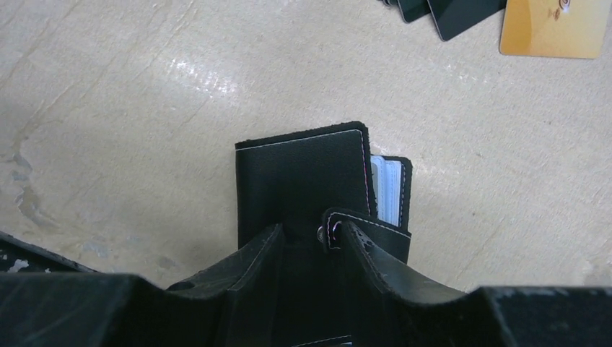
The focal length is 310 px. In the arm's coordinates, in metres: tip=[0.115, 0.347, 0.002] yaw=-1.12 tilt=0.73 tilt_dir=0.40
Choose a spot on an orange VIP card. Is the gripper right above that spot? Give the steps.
Orange VIP card: pixel (553, 28)
Where the gripper would land: (307, 233)
Offset right in the picture ~ 0.124 m
Offset up in the picture ~ 0.100 m
Picture right, in the arm's axes = (cos(yaw), sin(yaw)) = (cos(-1.12), sin(-1.12)) = (0.436, -0.900)
Picture up, in the arm's axes = (-sin(yaw), cos(yaw)) = (0.900, 0.436)
Move = offset right * picture right + offset up * picture up = 0.124 * (0.436, -0.900) + 0.100 * (0.900, 0.436) = (0.144, -0.068) m
New position = tip + move = (0.115, 0.347) + (0.144, -0.068) = (0.259, 0.279) m
Length of the move = sqrt(0.144**2 + (-0.068)**2) = 0.159 m
Lined up (within 0.02 m)? 0.159 >= 0.02, so no
